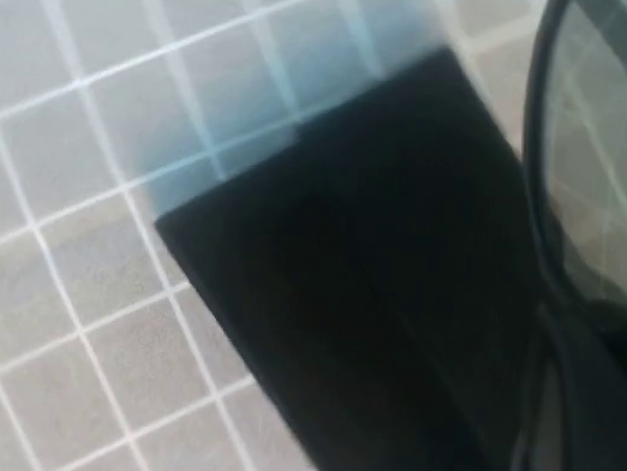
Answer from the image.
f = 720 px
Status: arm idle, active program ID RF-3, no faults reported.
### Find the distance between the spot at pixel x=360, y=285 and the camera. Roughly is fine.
30 cm

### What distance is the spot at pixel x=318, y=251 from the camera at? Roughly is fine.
30 cm

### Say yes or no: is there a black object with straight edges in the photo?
Yes

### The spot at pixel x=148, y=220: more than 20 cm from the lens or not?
Yes

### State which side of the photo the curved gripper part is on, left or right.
The right side

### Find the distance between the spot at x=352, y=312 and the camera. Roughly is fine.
30 cm

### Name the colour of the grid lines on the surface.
White

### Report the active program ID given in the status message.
The active program ID is RF-3.

